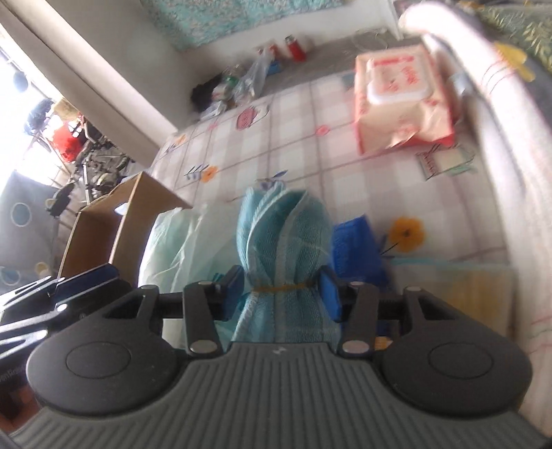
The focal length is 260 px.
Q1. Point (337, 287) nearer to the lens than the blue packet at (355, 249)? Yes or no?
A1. yes

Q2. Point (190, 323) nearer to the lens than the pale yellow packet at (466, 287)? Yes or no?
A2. yes

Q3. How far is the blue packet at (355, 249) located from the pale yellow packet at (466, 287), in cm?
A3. 11.0

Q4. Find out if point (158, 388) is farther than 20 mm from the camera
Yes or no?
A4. yes

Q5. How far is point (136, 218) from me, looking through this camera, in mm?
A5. 308

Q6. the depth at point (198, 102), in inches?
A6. 67.2

